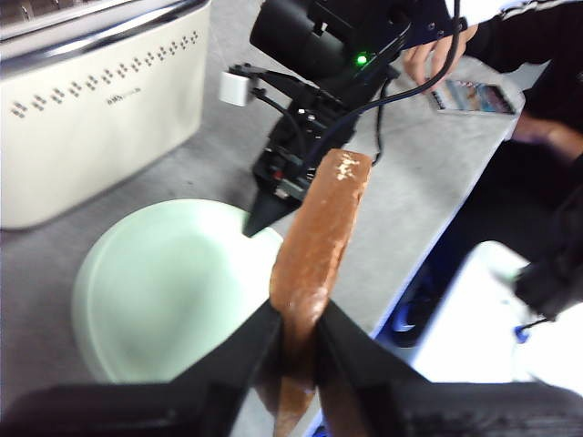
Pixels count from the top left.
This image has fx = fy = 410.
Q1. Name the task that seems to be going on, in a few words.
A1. Making or serving toast

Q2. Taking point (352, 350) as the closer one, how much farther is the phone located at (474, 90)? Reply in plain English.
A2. 25.1 inches farther.

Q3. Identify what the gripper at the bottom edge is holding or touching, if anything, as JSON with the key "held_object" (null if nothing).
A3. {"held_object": "piece of brown bread"}

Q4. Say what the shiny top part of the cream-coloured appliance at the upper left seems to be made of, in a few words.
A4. Shiny metal

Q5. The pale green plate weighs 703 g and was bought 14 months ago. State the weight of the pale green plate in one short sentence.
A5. The pale green plate weighs 703 g.

